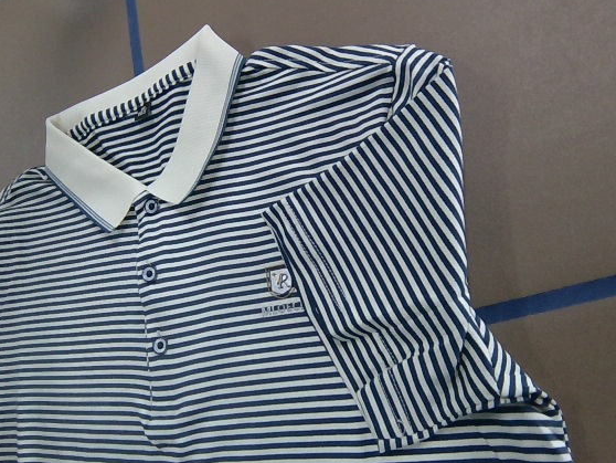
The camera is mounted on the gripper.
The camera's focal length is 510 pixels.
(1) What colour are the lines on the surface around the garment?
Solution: Blue.
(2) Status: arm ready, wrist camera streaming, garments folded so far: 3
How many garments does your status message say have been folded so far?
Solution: The status message says 3 garments have been folded so far.
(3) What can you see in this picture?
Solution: A striped short-sleeved polo shirt with a pale collar is laid out on a brown surface marked with blue lines, with one sleeve folded over its front.
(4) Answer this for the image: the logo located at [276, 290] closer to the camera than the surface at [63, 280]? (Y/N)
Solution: Y
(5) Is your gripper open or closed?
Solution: I can't tell, because my gripper isn't visible in this photo.
